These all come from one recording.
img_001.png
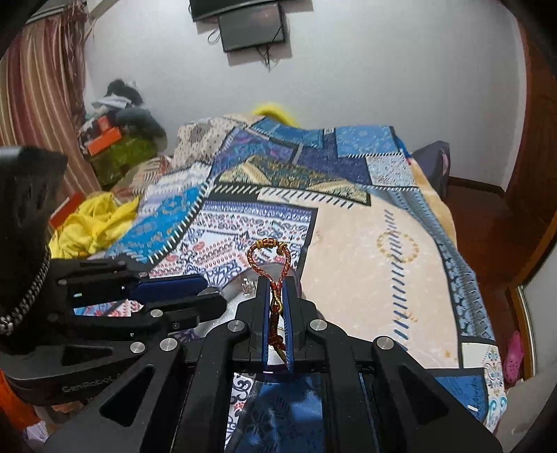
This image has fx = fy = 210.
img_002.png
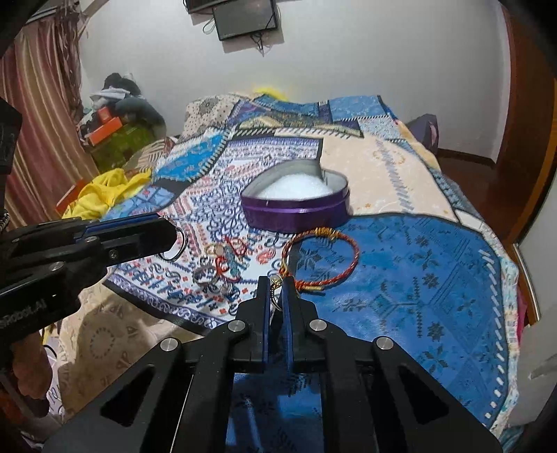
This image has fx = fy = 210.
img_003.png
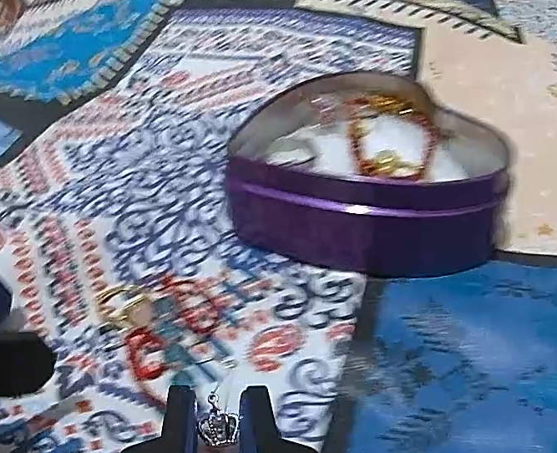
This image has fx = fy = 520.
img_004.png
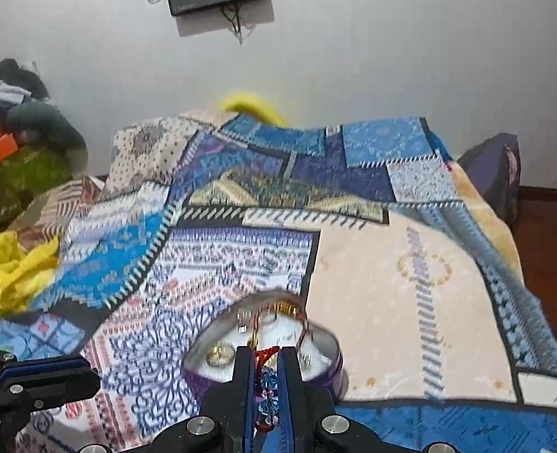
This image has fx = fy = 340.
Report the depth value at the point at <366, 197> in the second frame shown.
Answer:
211 mm
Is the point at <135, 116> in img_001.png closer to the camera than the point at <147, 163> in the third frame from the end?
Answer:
nope
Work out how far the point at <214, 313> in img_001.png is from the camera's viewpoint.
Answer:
128 mm
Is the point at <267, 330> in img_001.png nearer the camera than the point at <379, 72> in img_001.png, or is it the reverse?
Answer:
the point at <267, 330> in img_001.png
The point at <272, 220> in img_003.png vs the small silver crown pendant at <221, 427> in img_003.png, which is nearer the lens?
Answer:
the small silver crown pendant at <221, 427> in img_003.png
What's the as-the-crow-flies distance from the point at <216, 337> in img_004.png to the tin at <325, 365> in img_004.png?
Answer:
84 mm
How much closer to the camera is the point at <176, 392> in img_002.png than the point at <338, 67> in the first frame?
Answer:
916 mm
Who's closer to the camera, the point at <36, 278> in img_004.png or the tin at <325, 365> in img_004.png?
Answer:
the tin at <325, 365> in img_004.png
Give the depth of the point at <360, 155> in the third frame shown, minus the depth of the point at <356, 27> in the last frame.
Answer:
-1039 mm
